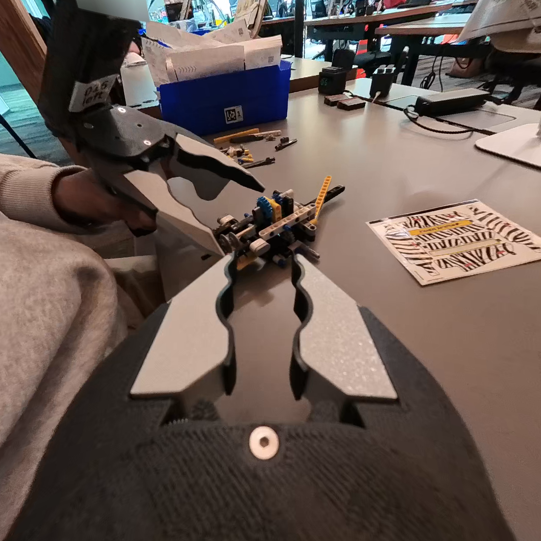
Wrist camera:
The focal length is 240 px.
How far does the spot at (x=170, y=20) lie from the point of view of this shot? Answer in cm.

About 208.9 cm.

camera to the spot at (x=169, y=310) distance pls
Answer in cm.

It's about 8.8 cm away.

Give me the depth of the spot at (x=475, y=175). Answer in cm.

Depth: 34.8 cm.

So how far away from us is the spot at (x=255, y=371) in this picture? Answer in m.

I'd estimate 0.179 m.

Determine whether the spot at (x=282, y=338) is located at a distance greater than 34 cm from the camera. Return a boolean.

False

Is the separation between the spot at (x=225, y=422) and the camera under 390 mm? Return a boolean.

True

